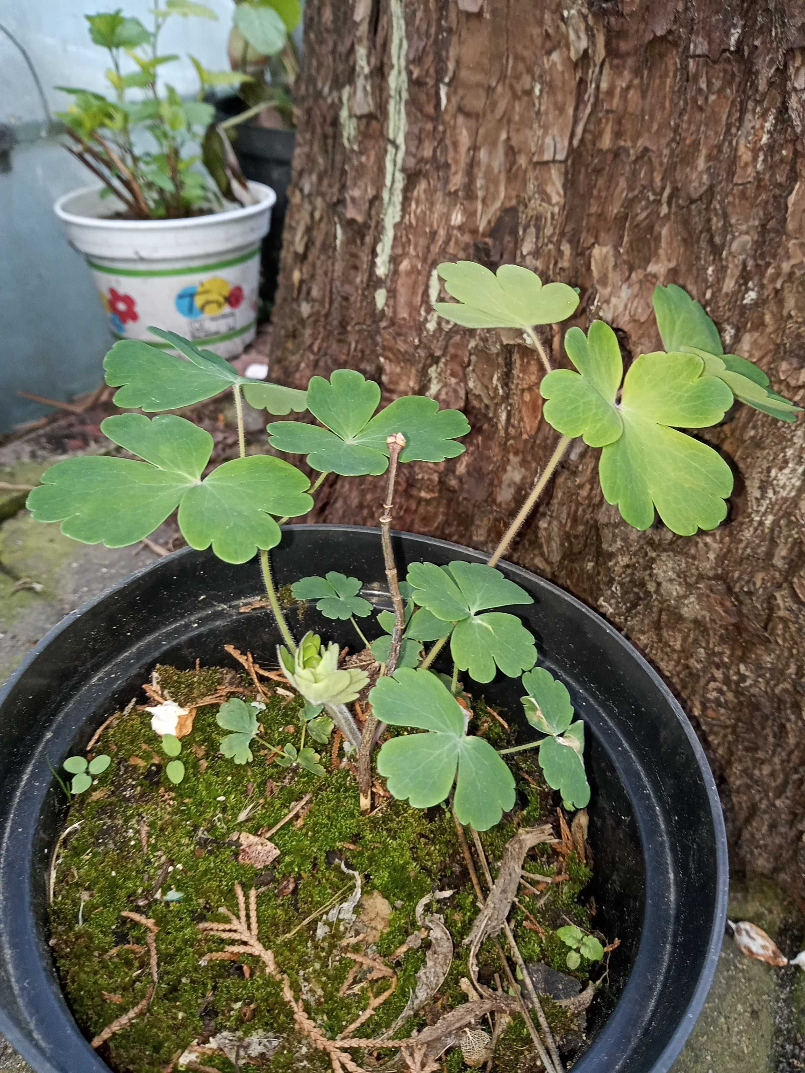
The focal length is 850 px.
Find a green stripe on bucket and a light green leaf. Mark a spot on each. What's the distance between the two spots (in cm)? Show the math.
Green stripe on bucket: at (177, 269), depth: about 61.1 cm
Light green leaf: at (167, 488), depth: about 28.7 cm
Offset in the image plane: about 19.4 cm
Depth offset = 61.1 - 28.7 = 32.4 cm
Distance = sqrt(offset in the image plane^2 + depth offset^2) = sqrt(19.4^2 + 32.4^2) = 37.8 cm
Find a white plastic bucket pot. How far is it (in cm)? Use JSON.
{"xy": [174, 268], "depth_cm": 61.0}
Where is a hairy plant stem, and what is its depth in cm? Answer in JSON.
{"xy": [396, 632], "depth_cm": 30.3}
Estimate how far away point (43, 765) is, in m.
0.329
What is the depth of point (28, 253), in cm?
63.3
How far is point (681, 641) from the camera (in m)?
0.369
